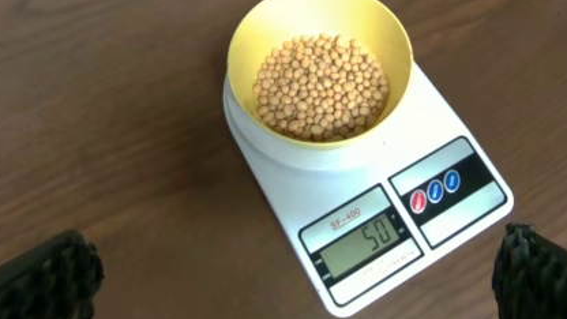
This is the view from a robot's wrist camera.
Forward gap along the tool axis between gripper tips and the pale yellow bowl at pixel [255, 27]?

about 9.0 in

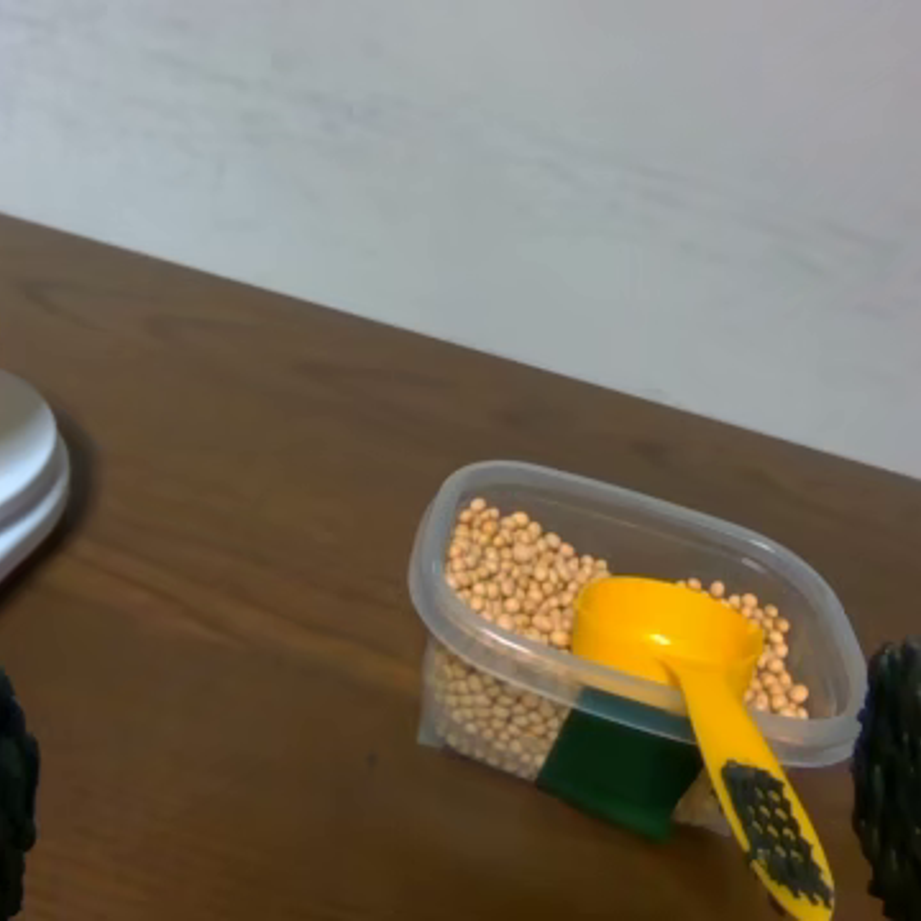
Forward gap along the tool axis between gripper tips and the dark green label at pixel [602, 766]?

about 5.5 in

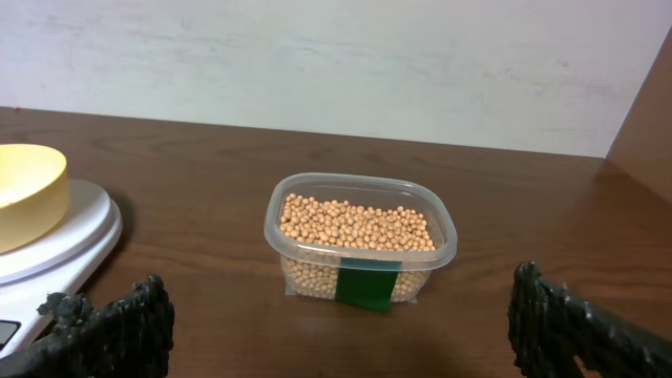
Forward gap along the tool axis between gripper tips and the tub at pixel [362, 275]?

about 5.6 in

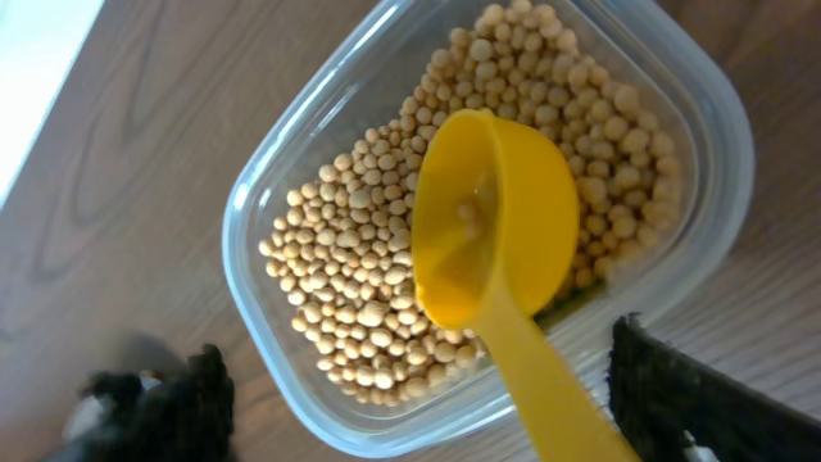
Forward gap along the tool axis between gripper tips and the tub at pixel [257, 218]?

about 3.1 in

